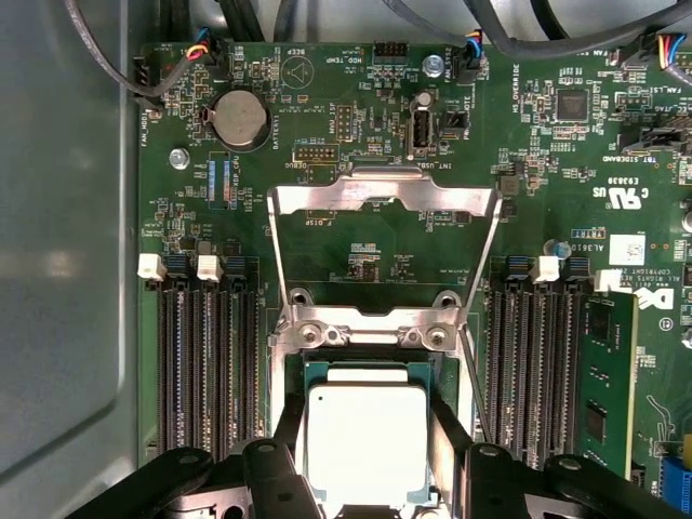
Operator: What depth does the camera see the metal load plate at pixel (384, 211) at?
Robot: 16.2 cm
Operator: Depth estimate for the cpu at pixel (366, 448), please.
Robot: 15.1 cm
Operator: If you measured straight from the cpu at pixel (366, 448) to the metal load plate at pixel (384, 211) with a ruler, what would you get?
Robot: 8.6 cm
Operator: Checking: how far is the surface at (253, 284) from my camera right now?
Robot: 16.3 cm
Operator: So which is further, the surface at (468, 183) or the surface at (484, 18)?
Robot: the surface at (468, 183)
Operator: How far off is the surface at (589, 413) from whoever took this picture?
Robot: 15.0 cm
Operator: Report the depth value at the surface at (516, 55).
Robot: 14.4 cm
